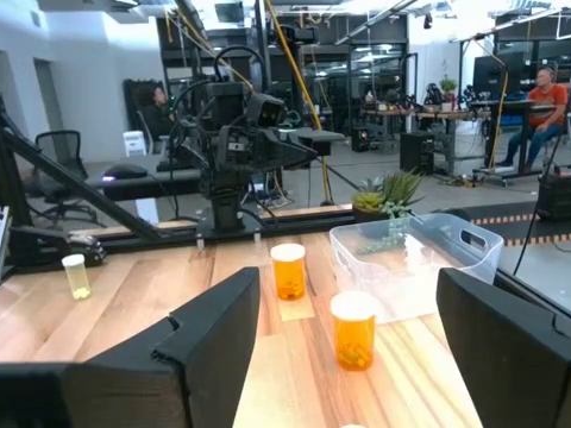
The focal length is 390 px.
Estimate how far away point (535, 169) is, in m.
4.692
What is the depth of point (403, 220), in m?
0.588
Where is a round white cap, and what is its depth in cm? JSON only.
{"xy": [287, 251], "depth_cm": 51.5}
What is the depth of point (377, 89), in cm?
538.7
